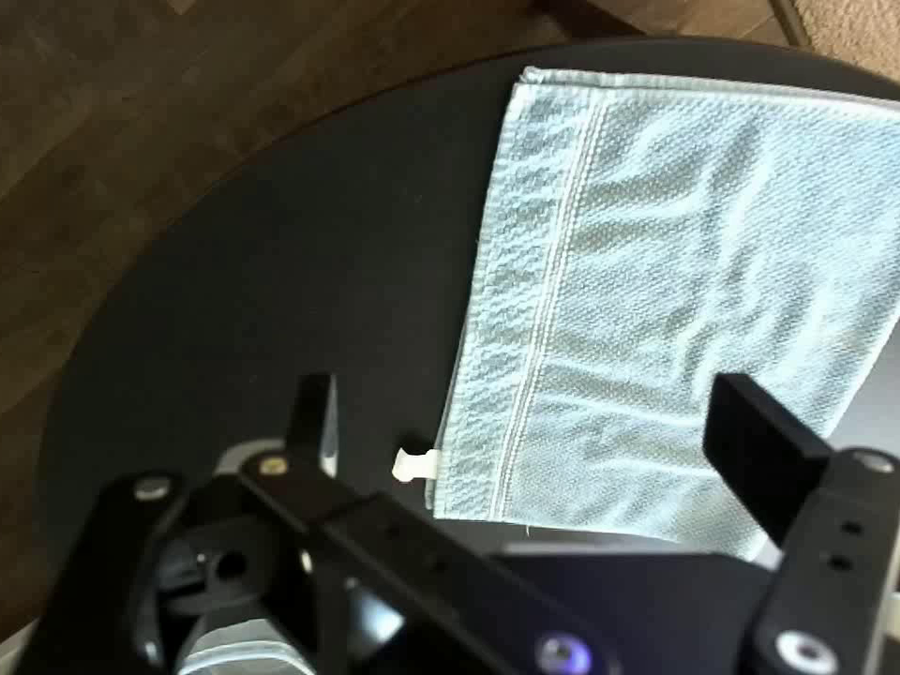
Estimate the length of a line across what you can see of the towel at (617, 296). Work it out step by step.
Real size ~ 34.1 cm
Opposite edges: (475, 267), (881, 350)
Apparent size = sqrt((881 - 475)**2 + (350 - 267)**2) = 414 px
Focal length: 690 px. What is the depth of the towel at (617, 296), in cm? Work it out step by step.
Distance from the camera = focal length * real size / apparent size = 690 * 34.1 / 414 = 56.8 cm
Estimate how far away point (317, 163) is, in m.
0.480
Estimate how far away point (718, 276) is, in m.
0.523
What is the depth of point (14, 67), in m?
1.160
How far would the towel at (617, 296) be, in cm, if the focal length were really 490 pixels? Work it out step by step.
Distance from the camera = focal length * real size / apparent size = 490 * 34.1 / 414 = 40.4 cm
